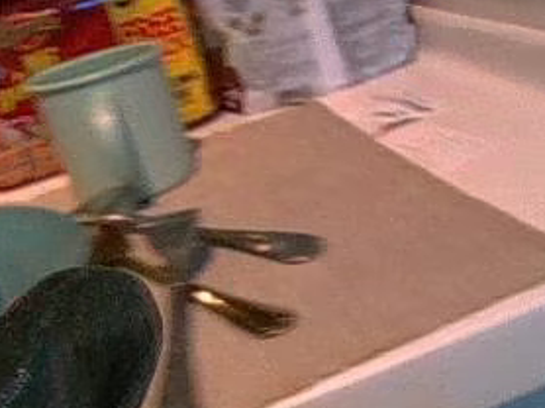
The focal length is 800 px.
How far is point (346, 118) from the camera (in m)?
0.516
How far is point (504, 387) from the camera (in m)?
0.293
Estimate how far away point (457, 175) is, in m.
0.400
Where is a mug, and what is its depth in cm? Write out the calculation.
Position in the image: (112, 120)
Edges: (56, 150), (176, 108)
Apparent span = √((176 − 56)² + (150 − 108)²) = 127 px
True span ≈ 7.4 cm
Depth = focal length × true span / apparent span = 800 × 7.4 / 127 = 46.6 cm
